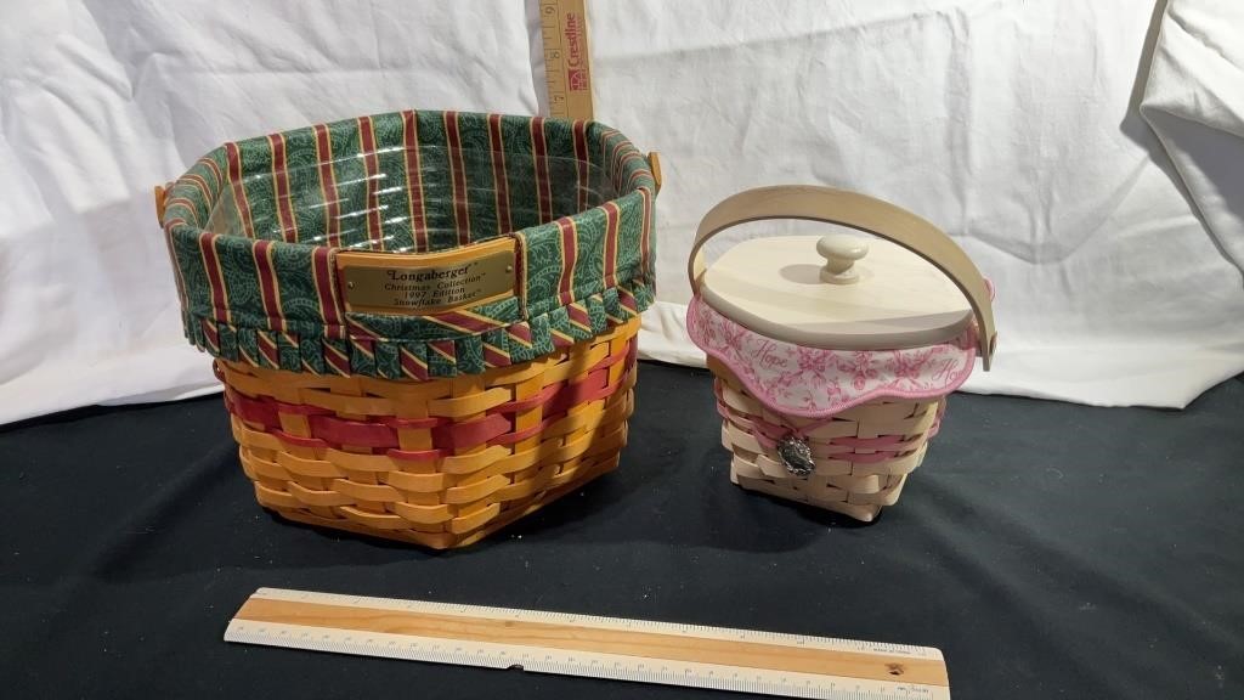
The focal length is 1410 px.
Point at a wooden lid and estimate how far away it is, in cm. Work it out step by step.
Location: (841, 276)
Endpoints: (691, 246), (988, 303)
Apparent size = sqrt((988 - 691)**2 + (303 - 246)**2) = 302 px
Actual size ~ 14.8 cm
Depth = focal length * actual size / apparent size = 1410 * 14.8 / 302 = 69.1 cm
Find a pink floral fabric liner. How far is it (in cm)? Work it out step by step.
Location: (829, 368)
Endpoints: (691, 339), (966, 379)
Apparent size = sqrt((966 - 691)**2 + (379 - 339)**2) = 278 px
Actual size ~ 13.2 cm
Depth = focal length * actual size / apparent size = 1410 * 13.2 / 278 = 66.9 cm
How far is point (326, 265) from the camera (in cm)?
62.2
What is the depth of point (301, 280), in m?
0.628
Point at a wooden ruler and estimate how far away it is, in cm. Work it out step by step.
Location: (588, 648)
Endpoints: (236, 617), (946, 683)
Apparent size = sqrt((946 - 236)**2 + (683 - 617)**2) = 713 px
Actual size ~ 33.8 cm
Depth = focal length * actual size / apparent size = 1410 * 33.8 / 713 = 66.8 cm
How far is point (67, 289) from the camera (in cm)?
89.1
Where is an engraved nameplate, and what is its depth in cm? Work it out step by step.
Location: (427, 280)
Endpoints: (343, 287), (513, 270)
Apparent size = sqrt((513 - 343)**2 + (287 - 270)**2) = 171 px
Actual size ~ 7.6 cm
Depth = focal length * actual size / apparent size = 1410 * 7.6 / 171 = 62.7 cm
